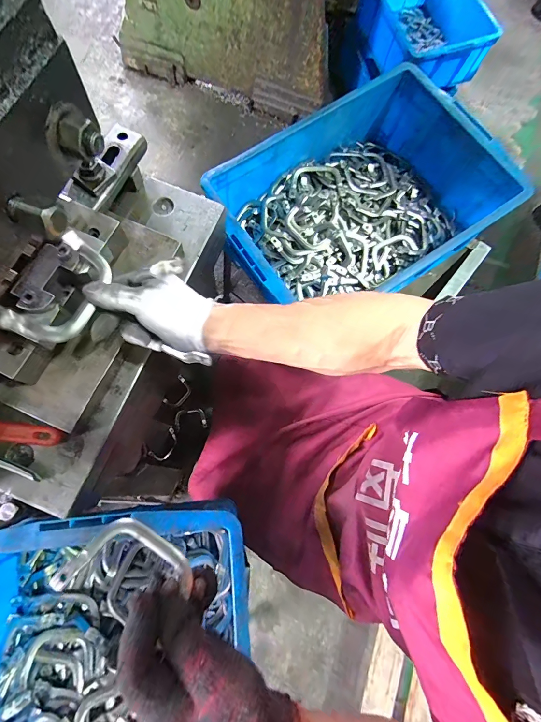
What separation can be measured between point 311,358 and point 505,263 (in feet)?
4.45

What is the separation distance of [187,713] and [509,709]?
0.20 meters

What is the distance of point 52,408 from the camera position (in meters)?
0.35

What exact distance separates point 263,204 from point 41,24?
0.53m

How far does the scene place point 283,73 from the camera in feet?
4.37

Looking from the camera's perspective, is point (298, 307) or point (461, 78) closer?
point (298, 307)

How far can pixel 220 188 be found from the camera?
59.5 centimetres

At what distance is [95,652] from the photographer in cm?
41.9

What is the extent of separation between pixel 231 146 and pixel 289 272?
120.5 cm

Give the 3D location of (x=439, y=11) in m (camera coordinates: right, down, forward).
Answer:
(0.665, -1.392, 1.346)

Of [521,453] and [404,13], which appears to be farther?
[404,13]

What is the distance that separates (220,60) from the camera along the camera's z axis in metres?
1.34

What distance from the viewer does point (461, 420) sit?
301 mm

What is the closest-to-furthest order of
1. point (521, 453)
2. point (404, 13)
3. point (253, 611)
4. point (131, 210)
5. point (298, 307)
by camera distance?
point (521, 453)
point (298, 307)
point (131, 210)
point (253, 611)
point (404, 13)

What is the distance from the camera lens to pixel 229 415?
26.68 inches

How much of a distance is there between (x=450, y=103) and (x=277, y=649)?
145.4 cm

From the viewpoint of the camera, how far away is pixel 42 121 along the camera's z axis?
19.6 cm

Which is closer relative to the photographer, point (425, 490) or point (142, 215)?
point (425, 490)

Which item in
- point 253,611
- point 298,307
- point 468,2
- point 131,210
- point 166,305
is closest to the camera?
point 166,305

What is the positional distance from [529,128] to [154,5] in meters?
1.64

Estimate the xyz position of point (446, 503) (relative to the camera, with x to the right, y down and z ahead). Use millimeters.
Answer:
(136, 112, 276)

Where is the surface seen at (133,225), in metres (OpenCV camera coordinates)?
(-0.179, -0.175, 0.413)

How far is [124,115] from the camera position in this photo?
1.43 metres
